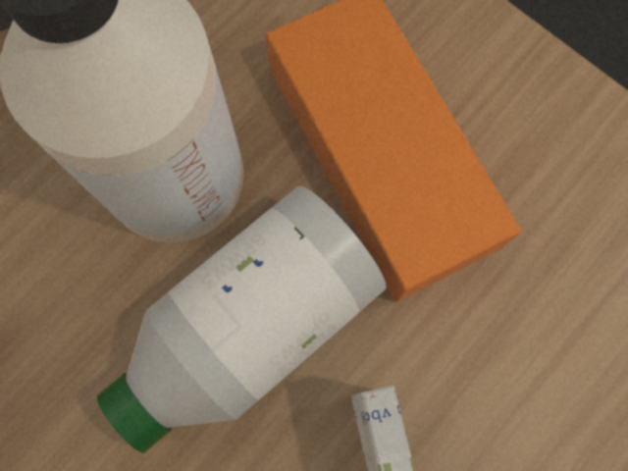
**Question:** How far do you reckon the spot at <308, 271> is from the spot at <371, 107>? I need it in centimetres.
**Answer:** 8.6 centimeters.

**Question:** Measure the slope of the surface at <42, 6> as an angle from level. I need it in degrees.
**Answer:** 0 deg.

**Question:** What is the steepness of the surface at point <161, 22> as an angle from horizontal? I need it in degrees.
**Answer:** 57 deg.

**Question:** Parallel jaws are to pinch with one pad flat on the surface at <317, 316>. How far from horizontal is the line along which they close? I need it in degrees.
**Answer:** 44 deg.

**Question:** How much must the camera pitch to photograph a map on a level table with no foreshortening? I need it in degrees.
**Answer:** 14 deg.

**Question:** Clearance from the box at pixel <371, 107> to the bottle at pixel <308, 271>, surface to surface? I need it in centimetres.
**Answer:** 0.6 centimeters.

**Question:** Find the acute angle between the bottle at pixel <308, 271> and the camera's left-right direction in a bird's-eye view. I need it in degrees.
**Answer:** 41 deg.

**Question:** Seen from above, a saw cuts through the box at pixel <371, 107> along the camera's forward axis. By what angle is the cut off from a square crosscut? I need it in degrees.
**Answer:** 63 deg.

